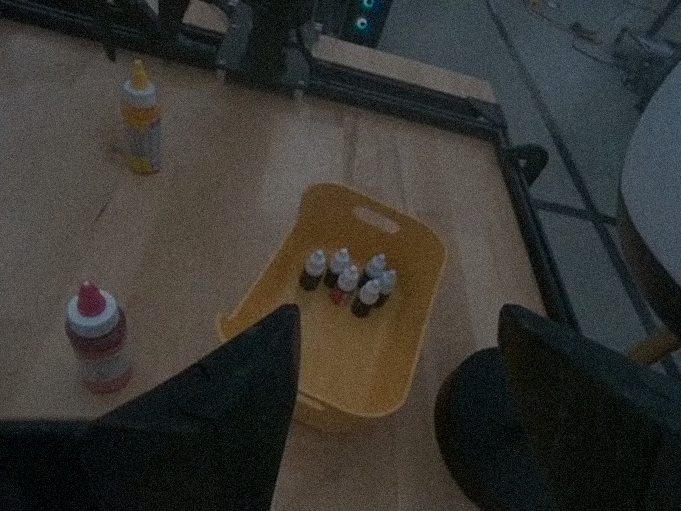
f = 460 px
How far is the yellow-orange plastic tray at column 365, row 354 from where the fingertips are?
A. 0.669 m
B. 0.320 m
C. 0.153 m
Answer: B
